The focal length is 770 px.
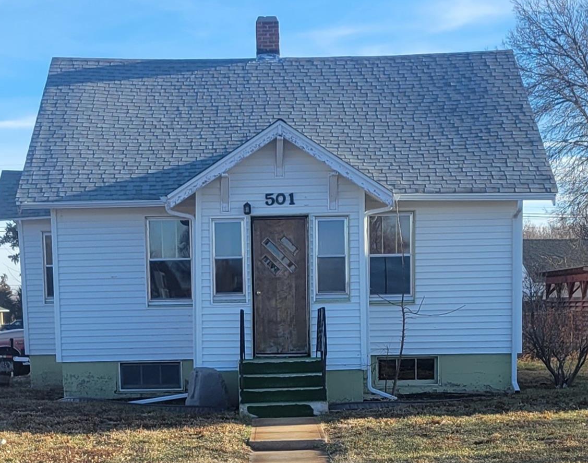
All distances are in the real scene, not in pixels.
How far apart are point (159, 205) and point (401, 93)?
561 cm

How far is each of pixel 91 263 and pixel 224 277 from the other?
2.68m

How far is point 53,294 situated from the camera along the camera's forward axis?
15.5m

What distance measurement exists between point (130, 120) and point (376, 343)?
21.3 ft

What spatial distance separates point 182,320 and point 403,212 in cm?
444

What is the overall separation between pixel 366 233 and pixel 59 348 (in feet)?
19.4

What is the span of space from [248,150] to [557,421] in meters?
6.10

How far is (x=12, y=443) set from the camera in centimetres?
974

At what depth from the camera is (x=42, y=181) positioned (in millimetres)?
14012

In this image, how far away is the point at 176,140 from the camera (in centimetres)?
1476

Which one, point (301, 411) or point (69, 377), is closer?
point (301, 411)

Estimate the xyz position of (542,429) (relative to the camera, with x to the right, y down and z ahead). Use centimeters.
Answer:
(316, 252, 986)

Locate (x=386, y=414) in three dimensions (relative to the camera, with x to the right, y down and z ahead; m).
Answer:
(1.36, 2.69, 11.44)

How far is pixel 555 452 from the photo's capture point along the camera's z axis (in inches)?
338

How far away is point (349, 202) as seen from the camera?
12.8m

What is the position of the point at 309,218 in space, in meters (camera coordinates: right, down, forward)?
(0.26, -0.22, 12.88)

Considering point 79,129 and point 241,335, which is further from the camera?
point 79,129

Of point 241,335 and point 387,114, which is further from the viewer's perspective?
point 387,114

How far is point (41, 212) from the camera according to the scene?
1552cm

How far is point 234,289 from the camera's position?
13.1m

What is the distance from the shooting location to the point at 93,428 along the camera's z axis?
10.7 meters
